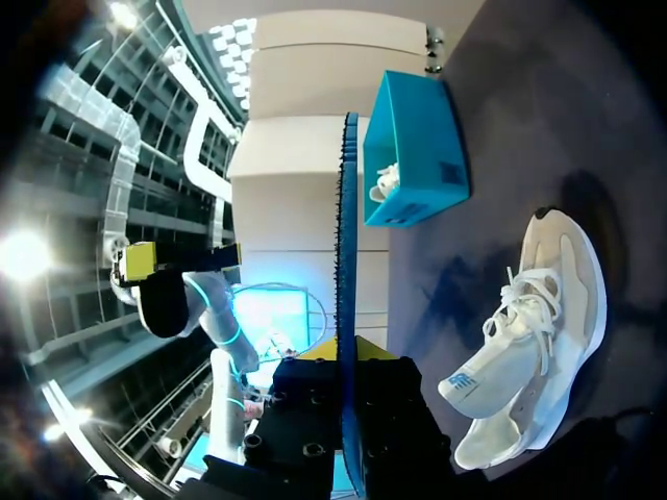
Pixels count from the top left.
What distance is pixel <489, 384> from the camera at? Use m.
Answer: 0.114 m
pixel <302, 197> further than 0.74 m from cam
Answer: Yes
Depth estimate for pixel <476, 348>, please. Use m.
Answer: 0.313 m
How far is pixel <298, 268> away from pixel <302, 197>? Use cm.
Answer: 64.0 cm
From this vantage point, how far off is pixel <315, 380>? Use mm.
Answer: 65 mm
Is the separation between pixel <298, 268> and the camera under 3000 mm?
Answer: Yes
